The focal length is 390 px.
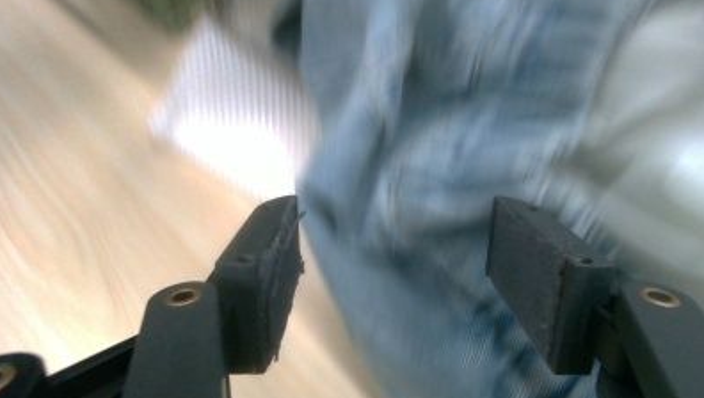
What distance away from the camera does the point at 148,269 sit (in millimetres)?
195

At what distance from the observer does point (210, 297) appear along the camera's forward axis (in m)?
0.067

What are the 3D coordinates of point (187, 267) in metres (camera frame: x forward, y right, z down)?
(0.191, -0.081, 0.034)

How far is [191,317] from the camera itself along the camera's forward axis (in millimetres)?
62

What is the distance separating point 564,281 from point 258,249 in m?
0.057

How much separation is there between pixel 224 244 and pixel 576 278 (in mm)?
161

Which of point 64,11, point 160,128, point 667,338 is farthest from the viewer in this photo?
point 64,11

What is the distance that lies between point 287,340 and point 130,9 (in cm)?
26.4

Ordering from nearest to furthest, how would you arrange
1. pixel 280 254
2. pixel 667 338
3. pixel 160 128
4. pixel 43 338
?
pixel 667 338
pixel 280 254
pixel 43 338
pixel 160 128

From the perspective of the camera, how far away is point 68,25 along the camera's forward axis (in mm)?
279

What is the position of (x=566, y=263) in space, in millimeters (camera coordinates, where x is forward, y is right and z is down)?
(70, 40, 12)

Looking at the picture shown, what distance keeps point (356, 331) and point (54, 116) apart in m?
0.233

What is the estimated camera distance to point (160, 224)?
0.202m

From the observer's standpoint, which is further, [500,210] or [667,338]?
[500,210]

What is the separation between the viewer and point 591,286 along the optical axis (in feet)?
0.224

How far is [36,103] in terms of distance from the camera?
25.0 cm

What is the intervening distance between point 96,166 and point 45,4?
0.165m

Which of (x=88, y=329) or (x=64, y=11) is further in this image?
(x=64, y=11)

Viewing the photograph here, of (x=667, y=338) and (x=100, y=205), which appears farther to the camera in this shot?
(x=100, y=205)

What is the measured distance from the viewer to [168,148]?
0.724ft

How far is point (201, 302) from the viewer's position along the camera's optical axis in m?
0.065

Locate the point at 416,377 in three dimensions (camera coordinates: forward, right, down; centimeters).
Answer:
(15.3, 2.6, 7.1)

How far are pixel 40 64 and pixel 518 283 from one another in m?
0.326
